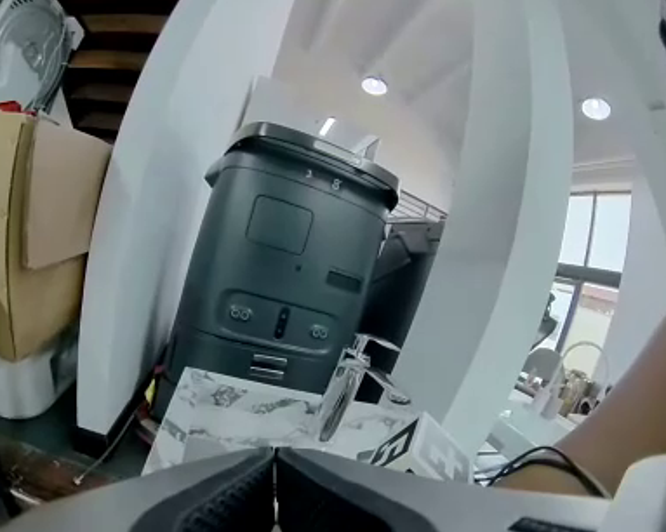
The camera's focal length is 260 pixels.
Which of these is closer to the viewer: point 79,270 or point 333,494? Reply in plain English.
Between point 79,270 and point 333,494, the one more in the foreground is point 333,494.
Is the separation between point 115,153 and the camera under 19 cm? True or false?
false
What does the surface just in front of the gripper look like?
white with gray marble-like veins
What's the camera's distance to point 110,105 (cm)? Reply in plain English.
The distance from the camera to point 110,105 is 154.3 cm.
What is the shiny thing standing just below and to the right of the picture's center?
a chrome faucet
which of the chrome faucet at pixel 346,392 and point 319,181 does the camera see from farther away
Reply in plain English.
Of the chrome faucet at pixel 346,392 and point 319,181, the more remote from the camera is point 319,181.
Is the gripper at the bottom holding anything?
No, nothing visible
